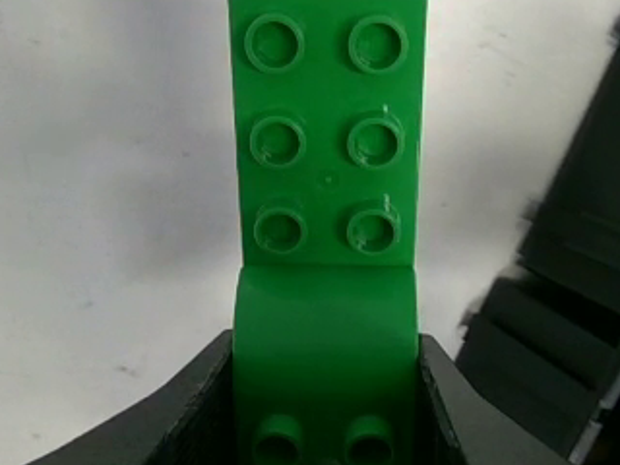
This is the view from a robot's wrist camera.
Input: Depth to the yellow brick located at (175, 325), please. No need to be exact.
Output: I can't spot any yellow brick.
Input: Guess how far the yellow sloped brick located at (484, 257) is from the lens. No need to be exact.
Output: No yellow sloped brick in view, so I can't say.
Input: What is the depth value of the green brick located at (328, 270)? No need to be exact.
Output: 0.13 meters
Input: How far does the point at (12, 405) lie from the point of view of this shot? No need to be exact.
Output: 0.24 meters
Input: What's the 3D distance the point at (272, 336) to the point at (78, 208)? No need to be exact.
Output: 0.12 meters
